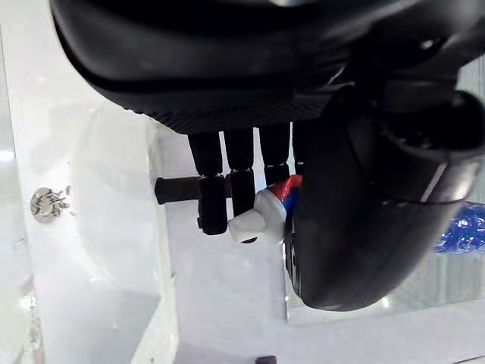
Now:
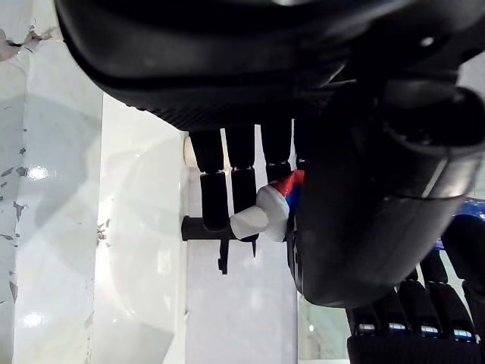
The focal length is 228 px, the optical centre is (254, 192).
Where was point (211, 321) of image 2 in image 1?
[199, 282]
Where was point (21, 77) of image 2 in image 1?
out of view
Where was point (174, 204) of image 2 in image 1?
[143, 164]
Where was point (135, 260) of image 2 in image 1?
[106, 227]
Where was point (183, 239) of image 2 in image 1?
[159, 202]
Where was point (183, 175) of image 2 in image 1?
[150, 132]
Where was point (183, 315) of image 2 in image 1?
[169, 279]
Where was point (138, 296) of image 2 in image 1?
[115, 263]
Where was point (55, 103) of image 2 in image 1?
out of view
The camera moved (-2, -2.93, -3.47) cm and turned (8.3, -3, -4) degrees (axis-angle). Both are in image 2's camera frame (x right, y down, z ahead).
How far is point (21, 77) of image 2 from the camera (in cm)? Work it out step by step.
Same point in image 1: out of view, so can't triangulate
Depth ≈ 12.7 cm
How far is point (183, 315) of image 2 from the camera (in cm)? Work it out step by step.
Same point in image 1: (169, 279)
Lens distortion: small
With the camera's turn undone = (169, 279) rotated by (-8.3, 3, 4) degrees = (170, 311)
Disparity in x = 170 - 183 = -13 px
Pixels from centre = 170 - 254 = -84 px
Depth = (focal length · move right - pixels from centre · move ahead) / disparity = (228 · (-2) - (-84) · (-3.47)) / (-13) = (-456 - 291.48) / (-13) = -747.48 / (-13) = 57.5 cm
